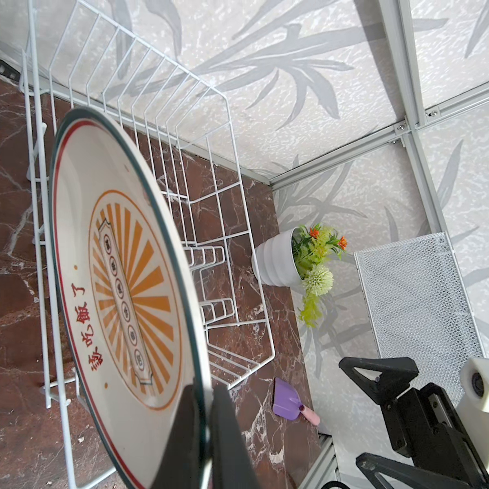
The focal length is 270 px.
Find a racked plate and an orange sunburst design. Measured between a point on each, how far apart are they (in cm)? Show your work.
Racked plate: pixel (131, 309), depth: about 15.0 cm
Orange sunburst design: pixel (128, 262), depth: about 14.3 cm
Offset across the image: about 2.5 cm
Depth offset = 15.0 - 14.3 = 0.7 cm
Distance = sqrt(offset across the image^2 + depth offset^2) = sqrt(2.5^2 + 0.7^2) = 2.6 cm
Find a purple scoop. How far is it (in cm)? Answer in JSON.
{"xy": [288, 404], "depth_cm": 62.9}
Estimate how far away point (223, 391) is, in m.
0.087
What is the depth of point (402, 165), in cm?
70.9
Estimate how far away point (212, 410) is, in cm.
8.0
